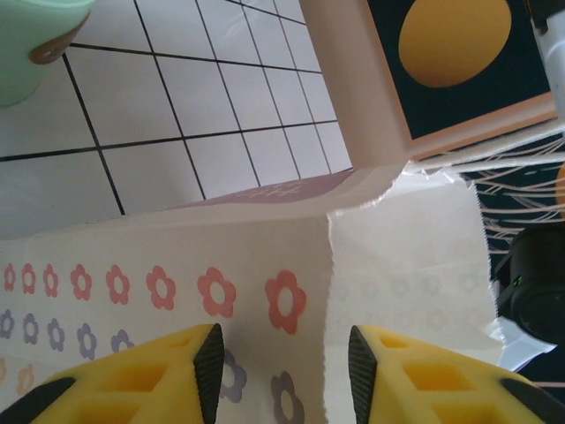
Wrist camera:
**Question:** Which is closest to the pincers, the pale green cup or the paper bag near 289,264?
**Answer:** the paper bag

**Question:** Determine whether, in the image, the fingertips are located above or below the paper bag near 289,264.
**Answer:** below

